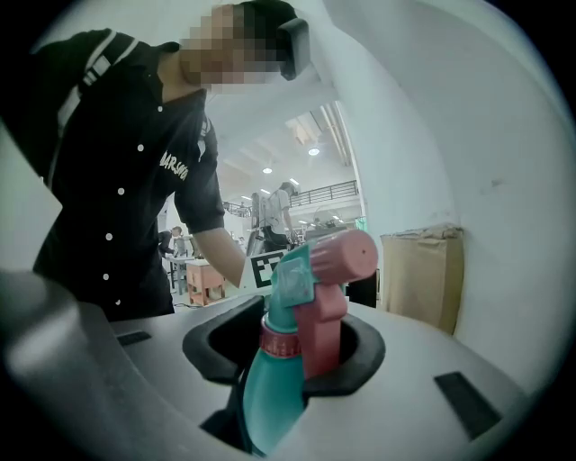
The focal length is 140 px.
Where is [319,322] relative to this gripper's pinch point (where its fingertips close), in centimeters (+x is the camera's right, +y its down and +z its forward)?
(2.3, -0.7, -4.8)

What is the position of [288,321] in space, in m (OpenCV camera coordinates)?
(0.001, 0.055, 0.071)

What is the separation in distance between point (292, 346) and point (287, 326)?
1.3cm

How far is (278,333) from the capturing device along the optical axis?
0.070 meters

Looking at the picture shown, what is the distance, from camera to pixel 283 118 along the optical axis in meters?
1.569

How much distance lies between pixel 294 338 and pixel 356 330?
36 mm

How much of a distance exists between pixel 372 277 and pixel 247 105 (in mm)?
2299

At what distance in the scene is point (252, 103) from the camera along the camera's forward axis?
146.9cm

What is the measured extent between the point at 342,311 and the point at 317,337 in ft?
0.059

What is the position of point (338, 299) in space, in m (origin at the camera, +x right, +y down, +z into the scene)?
(0.025, 0.035, 0.060)

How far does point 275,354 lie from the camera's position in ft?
0.217

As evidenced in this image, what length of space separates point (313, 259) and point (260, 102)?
222.9 centimetres

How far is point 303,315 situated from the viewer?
65 mm

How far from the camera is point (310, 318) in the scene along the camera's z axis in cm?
6.1

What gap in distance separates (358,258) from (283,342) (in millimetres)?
66

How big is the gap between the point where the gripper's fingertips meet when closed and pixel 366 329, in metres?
0.071

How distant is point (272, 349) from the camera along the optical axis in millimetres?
68

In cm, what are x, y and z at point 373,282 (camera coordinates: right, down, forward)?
(15.5, 9.7, 21.2)

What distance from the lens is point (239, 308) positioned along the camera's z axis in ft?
0.252

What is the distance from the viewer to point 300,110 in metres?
1.425
